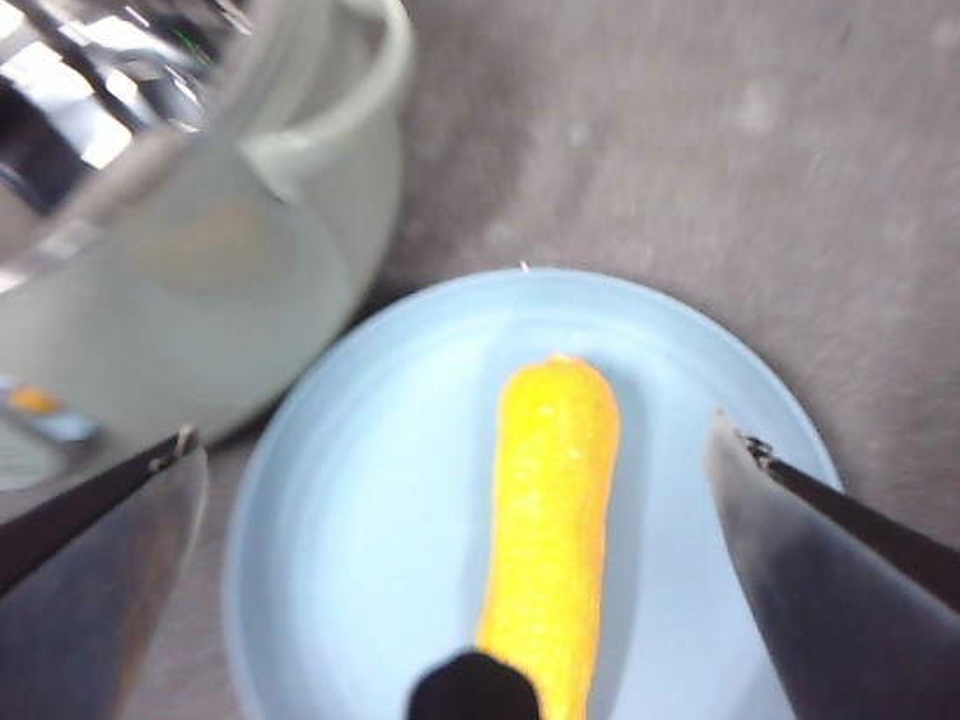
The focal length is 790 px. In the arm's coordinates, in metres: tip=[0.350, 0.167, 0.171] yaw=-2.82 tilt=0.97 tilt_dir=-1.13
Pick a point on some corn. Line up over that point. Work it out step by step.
Corn: pixel (551, 519)
Where the gripper would land: (527, 610)
Offset right in the picture: about 0.009 m
Offset up in the picture: about 0.024 m
Picture right, in the arm's axes = (cos(yaw), sin(yaw)) = (cos(-2.82), sin(-2.82)) = (-0.949, -0.316)
Picture up, in the arm's axes = (-sin(yaw), cos(yaw)) = (0.316, -0.949)
Move = offset right * picture right + offset up * picture up = 0.009 * (-0.949, -0.316) + 0.024 * (0.316, -0.949) = (-0.001, -0.026) m
Target = tip + move = (0.350, 0.167) + (-0.001, -0.026) = (0.349, 0.141) m
Length of the move = sqrt((-0.001)^2 + (-0.026)^2) = 0.026 m
Lined up to begin with (within 0.02 m)? 0.026 >= 0.02, so no
